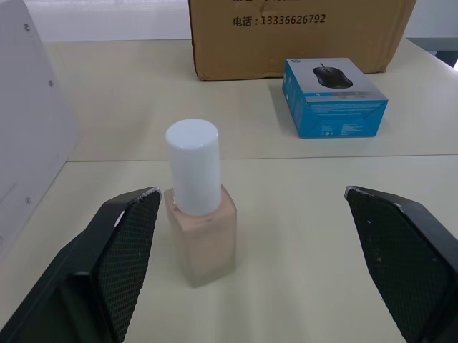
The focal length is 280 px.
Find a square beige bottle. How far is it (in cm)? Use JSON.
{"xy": [201, 207], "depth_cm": 14.2}
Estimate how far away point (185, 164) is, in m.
0.13
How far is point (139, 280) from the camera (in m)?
0.08
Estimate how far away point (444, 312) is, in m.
0.06
